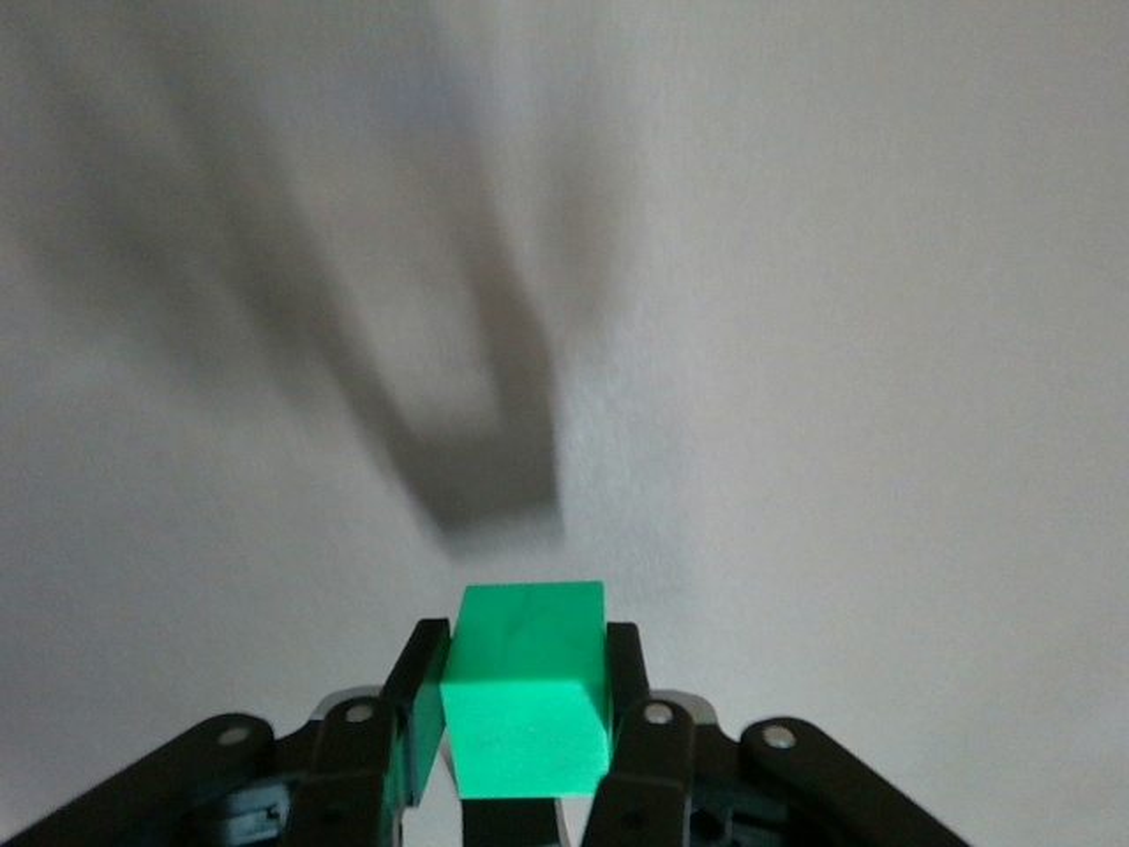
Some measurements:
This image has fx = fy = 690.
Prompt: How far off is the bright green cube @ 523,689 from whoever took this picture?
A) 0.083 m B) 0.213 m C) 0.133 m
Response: C) 0.133 m

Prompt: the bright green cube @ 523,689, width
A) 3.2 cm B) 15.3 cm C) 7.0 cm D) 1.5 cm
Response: A) 3.2 cm

